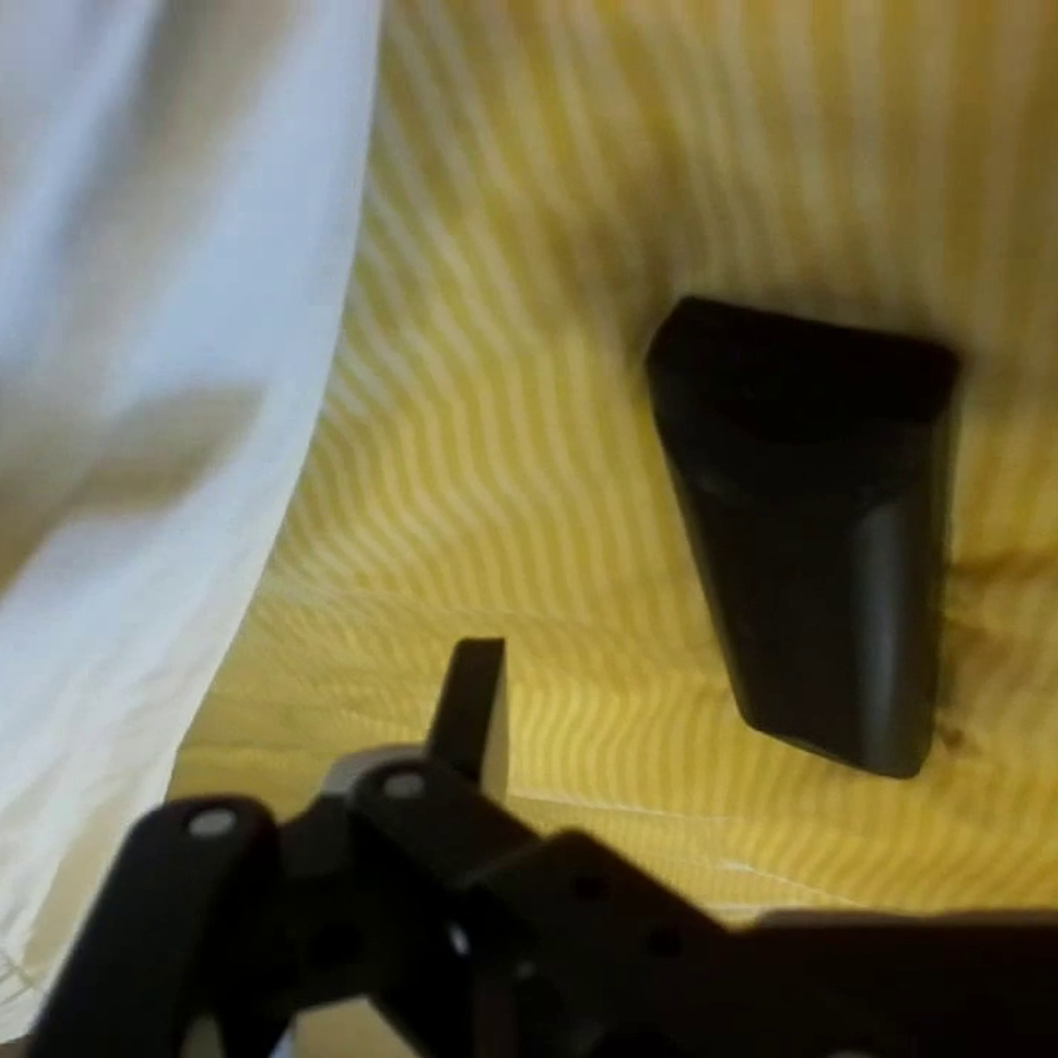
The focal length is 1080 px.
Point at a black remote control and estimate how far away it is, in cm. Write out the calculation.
Pixel: (819, 553)
Endpoints: (686, 530), (947, 548)
Size in the image = sqrt((947 - 686)^2 + (548 - 530)^2) = 262 px
Physical size ≈ 5.0 cm
Distance = focal length * physical size / size in the image = 1080 * 5.0 / 262 = 20.6 cm
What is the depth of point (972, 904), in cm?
37.7
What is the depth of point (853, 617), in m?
0.224
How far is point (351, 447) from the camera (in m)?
0.256
